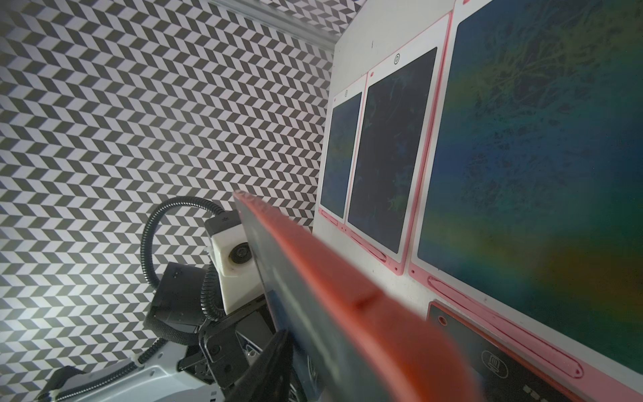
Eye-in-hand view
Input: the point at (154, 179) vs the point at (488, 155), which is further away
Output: point at (154, 179)
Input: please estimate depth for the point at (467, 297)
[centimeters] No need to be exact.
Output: 19
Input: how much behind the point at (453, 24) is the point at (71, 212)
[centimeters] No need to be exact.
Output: 28
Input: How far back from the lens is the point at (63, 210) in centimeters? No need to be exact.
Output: 50
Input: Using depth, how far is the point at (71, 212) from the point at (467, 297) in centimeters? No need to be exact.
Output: 77
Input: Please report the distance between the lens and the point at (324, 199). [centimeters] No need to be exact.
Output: 56
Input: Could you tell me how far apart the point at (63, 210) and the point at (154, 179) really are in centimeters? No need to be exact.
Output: 19
